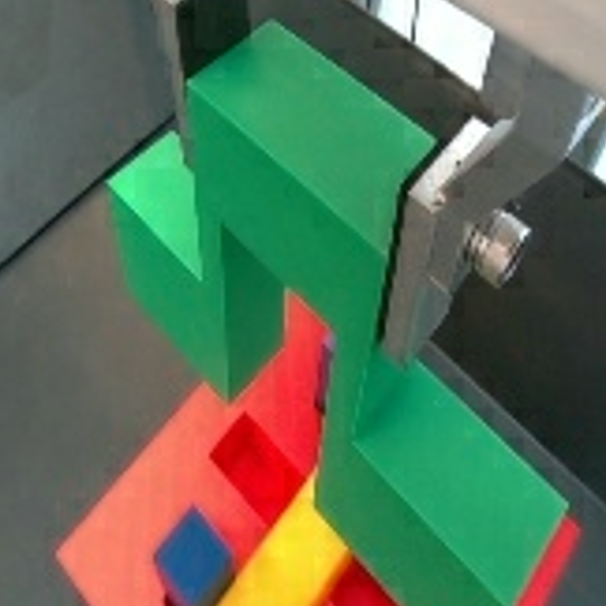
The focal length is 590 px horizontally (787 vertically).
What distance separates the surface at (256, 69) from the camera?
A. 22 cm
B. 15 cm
B
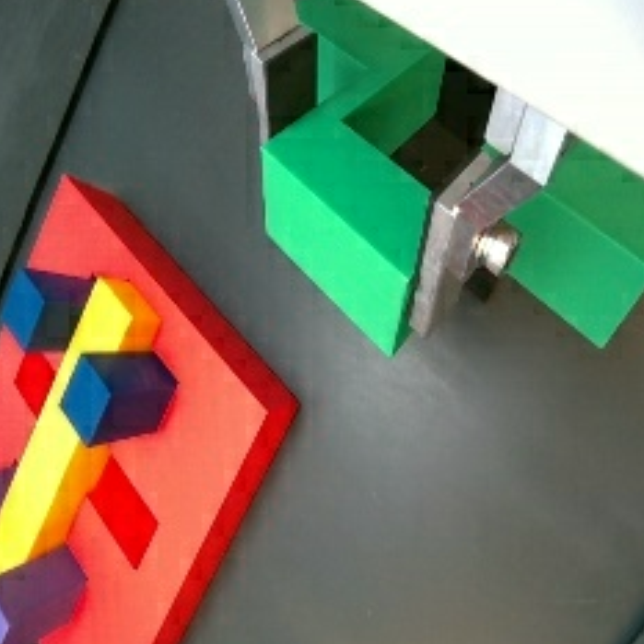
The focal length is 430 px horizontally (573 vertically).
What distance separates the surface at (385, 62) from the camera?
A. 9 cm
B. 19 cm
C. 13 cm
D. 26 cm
B
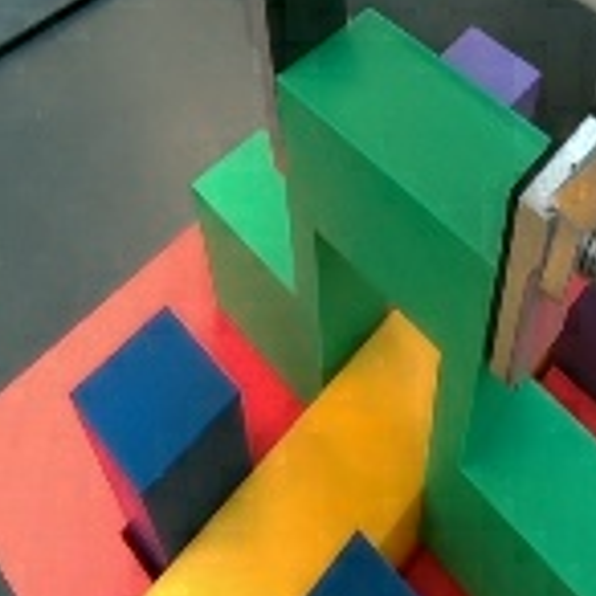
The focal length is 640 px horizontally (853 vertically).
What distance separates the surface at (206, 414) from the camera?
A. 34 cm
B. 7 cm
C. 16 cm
C
